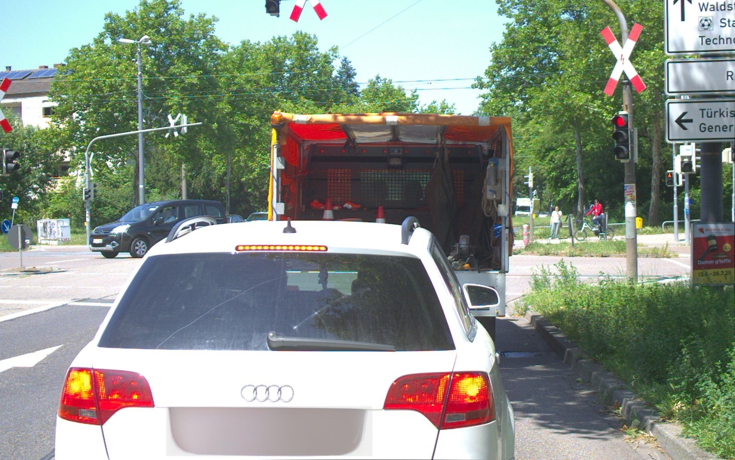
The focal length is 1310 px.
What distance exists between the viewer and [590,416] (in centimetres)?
961

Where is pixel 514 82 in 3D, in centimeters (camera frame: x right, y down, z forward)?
(794, -751, 6959)

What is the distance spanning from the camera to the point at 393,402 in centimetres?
431

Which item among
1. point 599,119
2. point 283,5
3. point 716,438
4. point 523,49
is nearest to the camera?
point 716,438

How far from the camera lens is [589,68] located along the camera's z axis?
209ft

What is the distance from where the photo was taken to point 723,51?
18321 millimetres

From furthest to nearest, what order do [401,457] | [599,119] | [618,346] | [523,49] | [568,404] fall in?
[599,119] > [523,49] > [618,346] > [568,404] > [401,457]

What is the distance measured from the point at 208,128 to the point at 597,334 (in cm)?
6699

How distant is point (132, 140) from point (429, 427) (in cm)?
7127

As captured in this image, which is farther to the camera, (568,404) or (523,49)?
(523,49)

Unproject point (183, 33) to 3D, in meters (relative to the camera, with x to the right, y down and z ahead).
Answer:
(-10.74, -11.25, 77.49)

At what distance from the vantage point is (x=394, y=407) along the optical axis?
4.27 metres

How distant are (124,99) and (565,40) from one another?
2441cm

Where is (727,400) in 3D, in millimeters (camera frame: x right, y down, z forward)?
(2108, 1011, 7632)

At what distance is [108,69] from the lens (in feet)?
238

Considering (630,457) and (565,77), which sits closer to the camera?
(630,457)

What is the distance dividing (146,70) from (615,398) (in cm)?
6731

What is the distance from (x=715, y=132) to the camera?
1836 cm

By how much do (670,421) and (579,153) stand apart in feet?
227

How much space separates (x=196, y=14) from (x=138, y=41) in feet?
16.4

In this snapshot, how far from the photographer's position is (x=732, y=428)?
713 cm

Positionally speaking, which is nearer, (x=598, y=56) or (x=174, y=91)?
(x=598, y=56)

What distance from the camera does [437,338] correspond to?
4448mm
